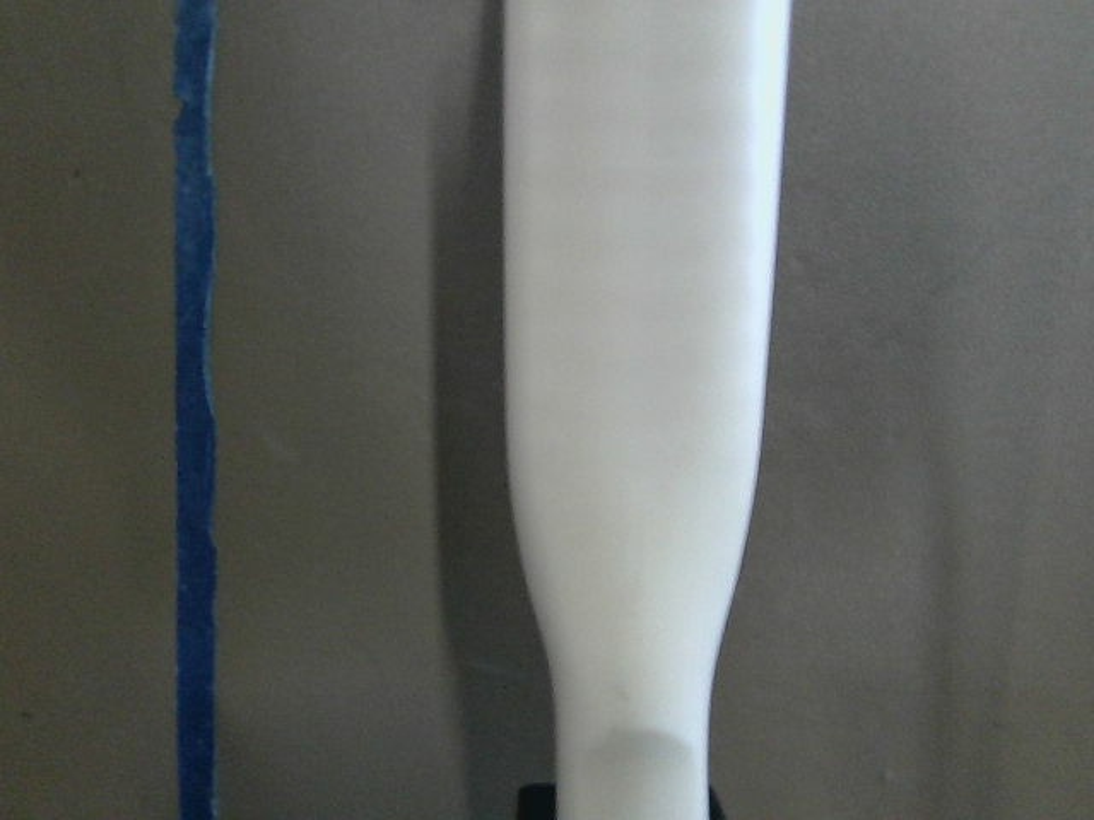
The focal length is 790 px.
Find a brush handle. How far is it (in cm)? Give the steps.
Position in the image: (643, 103)
Opposite edges: (509, 406), (762, 411)
Apparent size = √((762 − 509)² + (411 − 406)²) = 253 px
Physical size ≈ 4.2 cm
Distance = focal length × physical size ÷ apparent size = 790 × 4.2 ÷ 253 = 13.1 cm
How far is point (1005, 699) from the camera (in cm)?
18.7
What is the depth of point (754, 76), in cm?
12.8
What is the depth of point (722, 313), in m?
0.126
